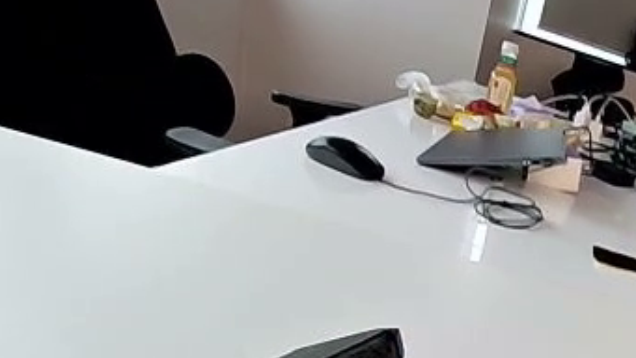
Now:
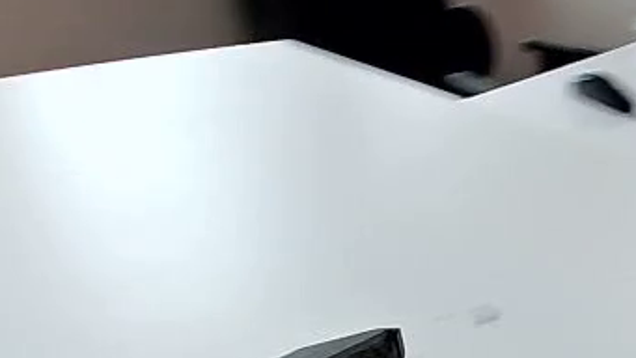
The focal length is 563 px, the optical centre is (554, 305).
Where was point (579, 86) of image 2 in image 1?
[322, 149]
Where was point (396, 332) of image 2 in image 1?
on the gripper
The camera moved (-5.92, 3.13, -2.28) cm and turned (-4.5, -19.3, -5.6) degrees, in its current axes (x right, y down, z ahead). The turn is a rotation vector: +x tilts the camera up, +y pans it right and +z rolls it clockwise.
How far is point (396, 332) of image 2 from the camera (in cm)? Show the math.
Match in image 1: it moves with the camera, so can't triangulate
Depth by eye ≈ 10.1 cm
